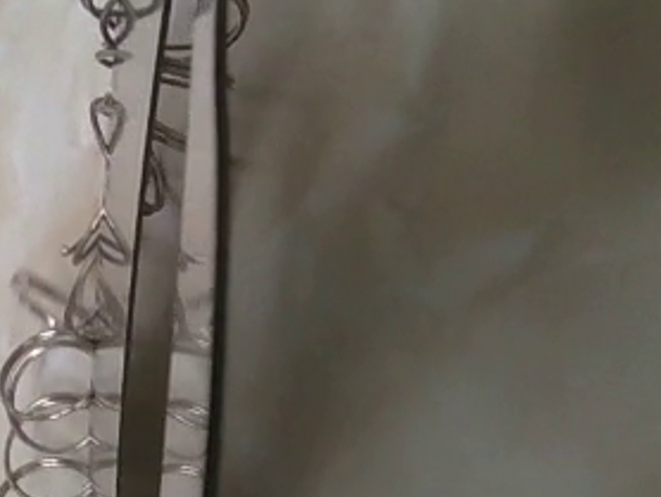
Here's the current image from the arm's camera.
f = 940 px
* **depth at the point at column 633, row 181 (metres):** 0.117
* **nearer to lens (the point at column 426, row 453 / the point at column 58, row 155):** point at column 426, row 453
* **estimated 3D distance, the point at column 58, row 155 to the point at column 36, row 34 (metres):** 0.031
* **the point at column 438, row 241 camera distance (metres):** 0.134
